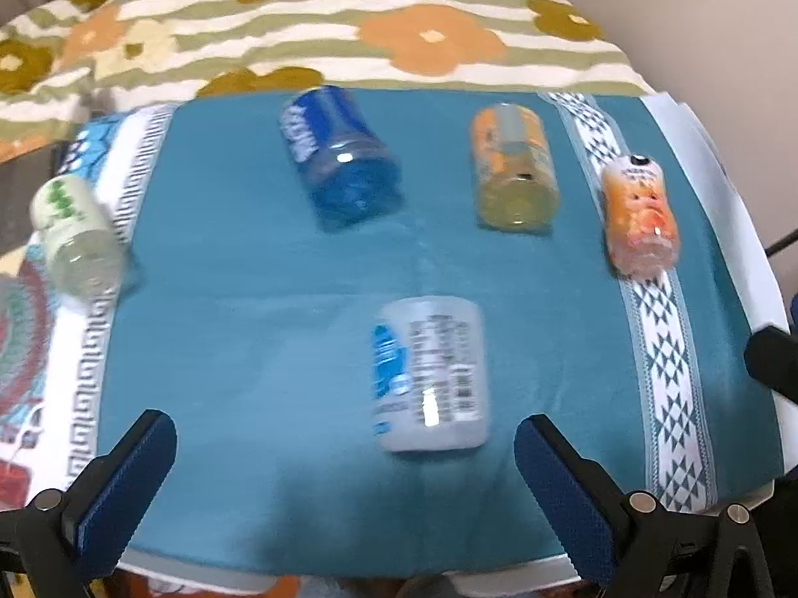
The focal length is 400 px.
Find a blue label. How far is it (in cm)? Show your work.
Position in the image: (389, 361)
Opposite edges: (387, 326), (392, 393)
Size in pixels = √((392 - 387)² + (393 - 326)²) = 67 px
True size ≈ 3.6 cm
Distance from the camera = focal length × true size / size in pixels = 400 × 3.6 / 67 = 21.5 cm
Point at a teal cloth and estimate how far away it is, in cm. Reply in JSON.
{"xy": [233, 358], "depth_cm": 25.9}
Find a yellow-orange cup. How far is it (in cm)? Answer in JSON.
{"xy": [514, 168], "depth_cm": 24.4}
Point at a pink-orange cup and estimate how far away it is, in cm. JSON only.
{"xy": [641, 214], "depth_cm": 22.8}
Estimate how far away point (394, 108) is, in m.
0.340
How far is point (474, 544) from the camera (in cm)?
20.5
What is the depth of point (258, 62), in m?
0.607
